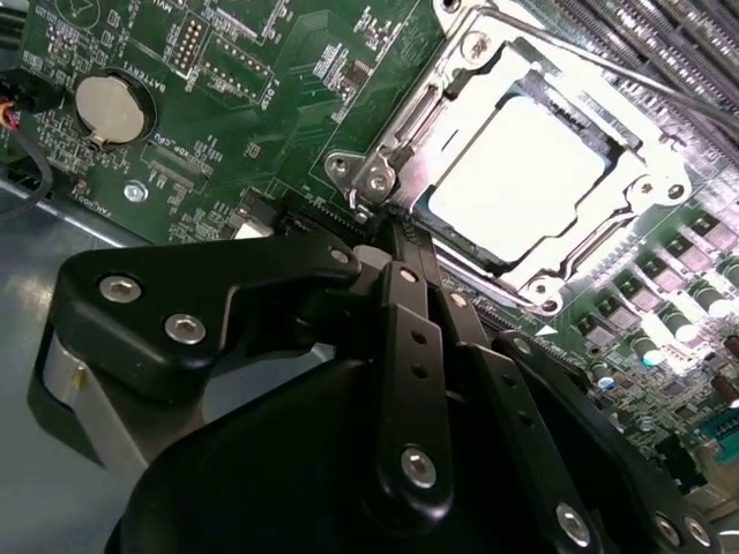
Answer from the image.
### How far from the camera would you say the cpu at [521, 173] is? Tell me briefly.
I'd estimate 14.0 cm.

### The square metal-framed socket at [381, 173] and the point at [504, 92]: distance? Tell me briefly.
4.2 cm or so.

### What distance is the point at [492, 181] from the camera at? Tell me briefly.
The camera is 14.2 cm from the point at [492, 181].

